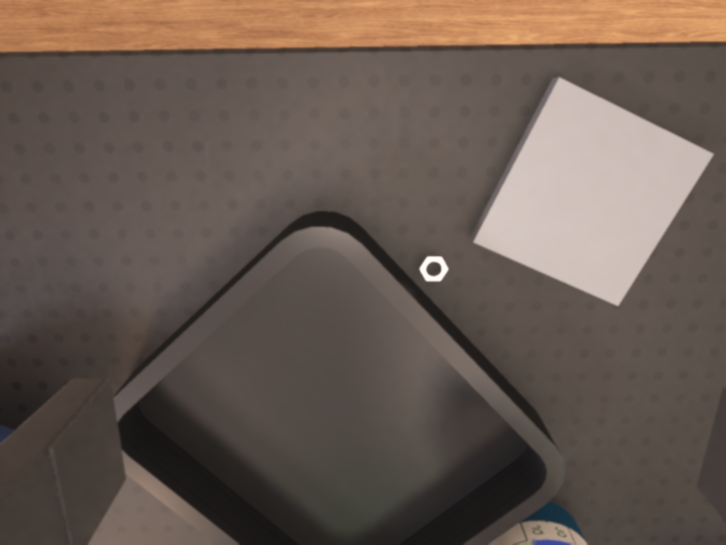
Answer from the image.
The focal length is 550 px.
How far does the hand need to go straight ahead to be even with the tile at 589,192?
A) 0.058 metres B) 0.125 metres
B
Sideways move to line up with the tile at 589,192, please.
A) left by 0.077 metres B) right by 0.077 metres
B
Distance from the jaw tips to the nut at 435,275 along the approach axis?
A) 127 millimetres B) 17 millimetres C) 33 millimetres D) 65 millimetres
A
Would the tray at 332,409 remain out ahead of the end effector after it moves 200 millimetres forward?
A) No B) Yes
A
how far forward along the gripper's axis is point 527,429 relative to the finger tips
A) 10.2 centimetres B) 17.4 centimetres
A
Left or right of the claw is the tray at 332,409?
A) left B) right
A
